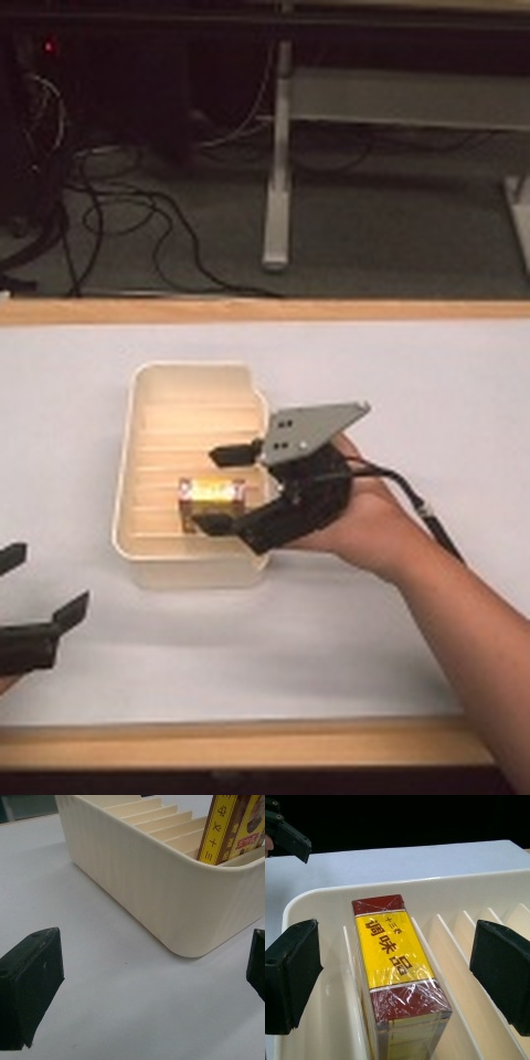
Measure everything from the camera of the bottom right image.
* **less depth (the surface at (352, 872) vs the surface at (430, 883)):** the surface at (430, 883)
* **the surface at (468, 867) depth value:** 15 in
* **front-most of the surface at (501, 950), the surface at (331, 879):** the surface at (501, 950)
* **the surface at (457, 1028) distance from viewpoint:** 5 in
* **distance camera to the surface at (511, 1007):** 3 in
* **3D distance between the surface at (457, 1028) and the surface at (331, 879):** 10 in
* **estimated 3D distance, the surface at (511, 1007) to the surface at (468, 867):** 13 in
